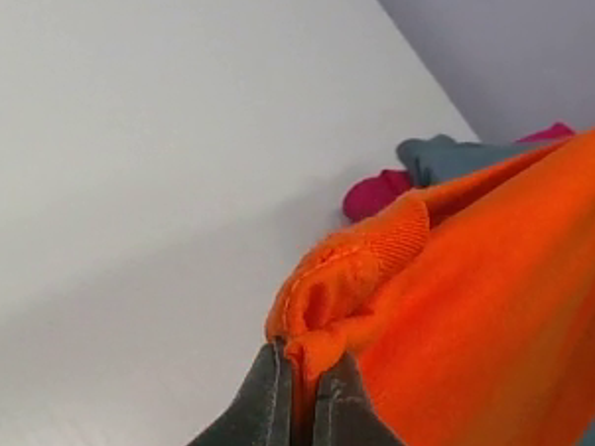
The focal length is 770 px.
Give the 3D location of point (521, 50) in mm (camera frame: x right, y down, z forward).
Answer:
(205, -157, 704)

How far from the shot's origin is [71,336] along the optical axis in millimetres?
394

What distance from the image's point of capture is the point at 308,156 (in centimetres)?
56.8

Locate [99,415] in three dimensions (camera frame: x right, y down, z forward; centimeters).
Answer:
(-9.6, 9.4, 37.9)

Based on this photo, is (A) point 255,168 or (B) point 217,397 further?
(A) point 255,168

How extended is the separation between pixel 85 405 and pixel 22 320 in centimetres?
5.2

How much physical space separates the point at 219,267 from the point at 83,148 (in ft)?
0.343

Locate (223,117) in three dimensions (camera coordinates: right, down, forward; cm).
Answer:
(-5.0, -7.2, 54.4)

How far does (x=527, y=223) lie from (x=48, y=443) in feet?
0.852

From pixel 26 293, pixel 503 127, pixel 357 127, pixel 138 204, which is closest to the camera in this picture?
pixel 26 293

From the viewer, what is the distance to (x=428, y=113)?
68.8cm

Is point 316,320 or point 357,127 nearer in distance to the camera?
point 316,320

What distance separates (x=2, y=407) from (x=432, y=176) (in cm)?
25.9

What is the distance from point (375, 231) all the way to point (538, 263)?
0.196 feet

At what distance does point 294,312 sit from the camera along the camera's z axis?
5.44 inches

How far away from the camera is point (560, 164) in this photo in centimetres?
23.0

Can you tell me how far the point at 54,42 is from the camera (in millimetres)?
498

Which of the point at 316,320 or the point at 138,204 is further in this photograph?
the point at 138,204

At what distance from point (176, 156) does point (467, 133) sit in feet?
1.037

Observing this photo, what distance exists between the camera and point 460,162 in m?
0.473

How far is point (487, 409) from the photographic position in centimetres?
17.5

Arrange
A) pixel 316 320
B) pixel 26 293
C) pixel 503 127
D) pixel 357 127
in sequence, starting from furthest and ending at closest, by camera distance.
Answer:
pixel 503 127
pixel 357 127
pixel 26 293
pixel 316 320

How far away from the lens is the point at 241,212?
0.502 metres
